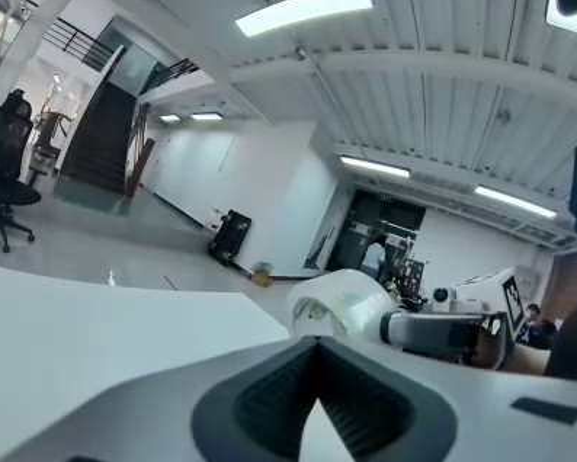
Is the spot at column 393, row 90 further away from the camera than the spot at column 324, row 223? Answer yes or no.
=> no
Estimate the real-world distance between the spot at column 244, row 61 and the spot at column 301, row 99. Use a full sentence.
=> Going straight from the spot at column 244, row 61 to the spot at column 301, row 99 covers 52 cm.
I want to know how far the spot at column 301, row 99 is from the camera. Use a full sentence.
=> The distance from the camera to the spot at column 301, row 99 is 160 cm.
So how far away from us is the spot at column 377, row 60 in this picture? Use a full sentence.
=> The distance between the lens and the spot at column 377, row 60 is 83 cm.
